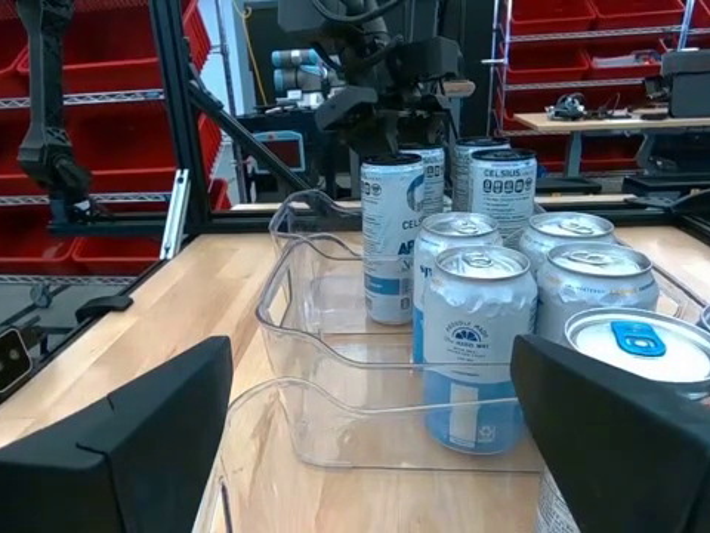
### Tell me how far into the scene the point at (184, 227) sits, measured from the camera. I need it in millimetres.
Approx. 769 millimetres.

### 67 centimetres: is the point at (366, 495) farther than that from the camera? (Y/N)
N.

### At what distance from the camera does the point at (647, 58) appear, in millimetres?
Approx. 3321 millimetres.

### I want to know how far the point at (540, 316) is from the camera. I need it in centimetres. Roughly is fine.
Approx. 29 centimetres.

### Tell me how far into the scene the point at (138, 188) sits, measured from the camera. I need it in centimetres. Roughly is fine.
Approx. 186 centimetres.

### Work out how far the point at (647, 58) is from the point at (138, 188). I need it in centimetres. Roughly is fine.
Approx. 337 centimetres.

